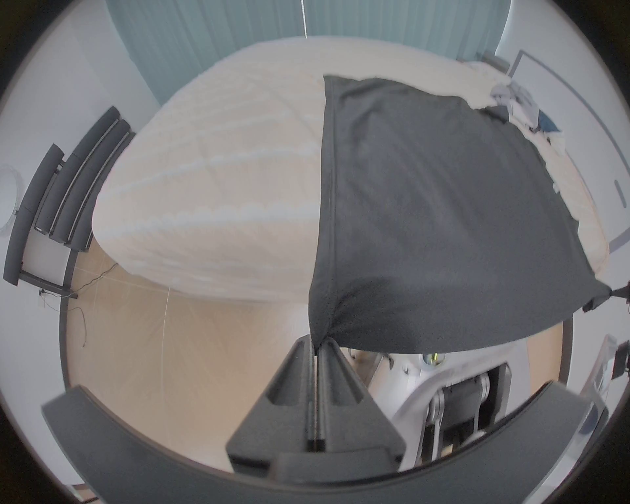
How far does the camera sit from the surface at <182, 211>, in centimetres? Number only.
16.0

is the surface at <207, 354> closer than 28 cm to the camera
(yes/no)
No.

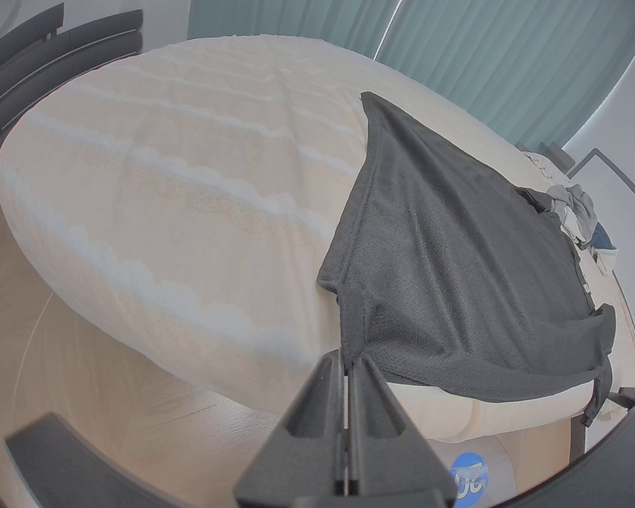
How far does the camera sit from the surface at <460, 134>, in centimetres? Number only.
38.3

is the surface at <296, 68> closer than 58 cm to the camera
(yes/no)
Yes.

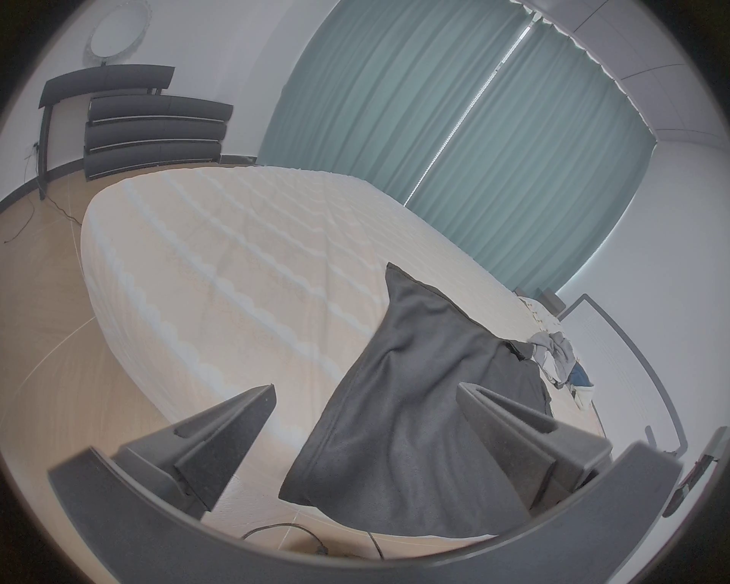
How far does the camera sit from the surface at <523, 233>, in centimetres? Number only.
139.3

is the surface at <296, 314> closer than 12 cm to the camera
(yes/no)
No.

